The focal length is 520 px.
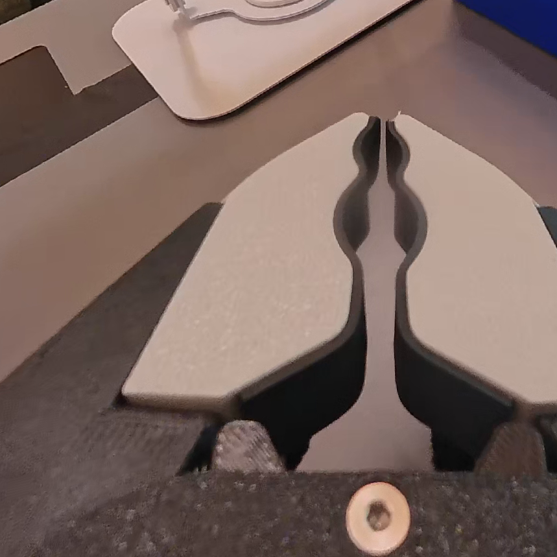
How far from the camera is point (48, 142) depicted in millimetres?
328

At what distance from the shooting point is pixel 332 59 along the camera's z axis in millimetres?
287

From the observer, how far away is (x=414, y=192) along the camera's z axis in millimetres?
93

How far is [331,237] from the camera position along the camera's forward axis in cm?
8.8

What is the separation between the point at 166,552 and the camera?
5.6 centimetres

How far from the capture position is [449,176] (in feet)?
0.313

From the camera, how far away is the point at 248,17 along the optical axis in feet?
1.053

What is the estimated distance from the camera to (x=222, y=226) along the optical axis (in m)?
0.093

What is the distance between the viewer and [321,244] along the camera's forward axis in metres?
0.087
